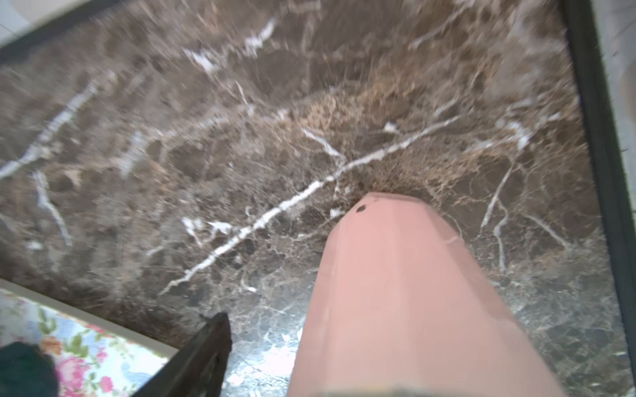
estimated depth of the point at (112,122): 19.0 cm.
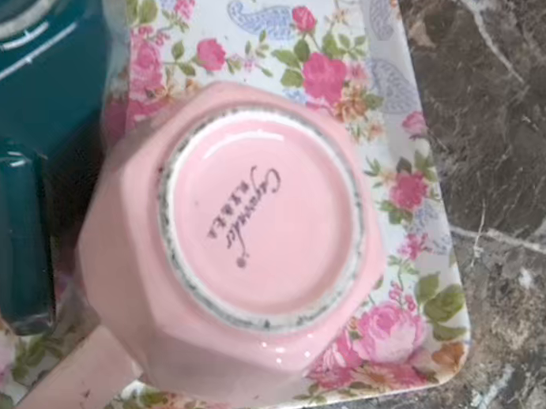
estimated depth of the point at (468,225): 28.1 cm.
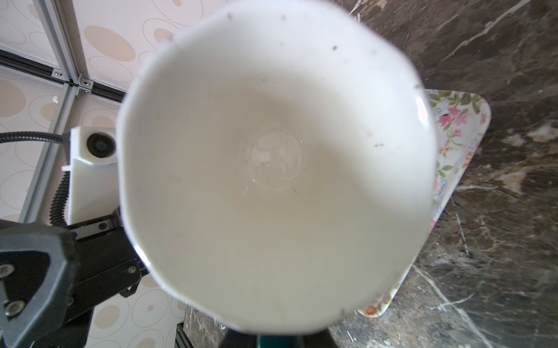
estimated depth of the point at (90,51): 52.8 cm.
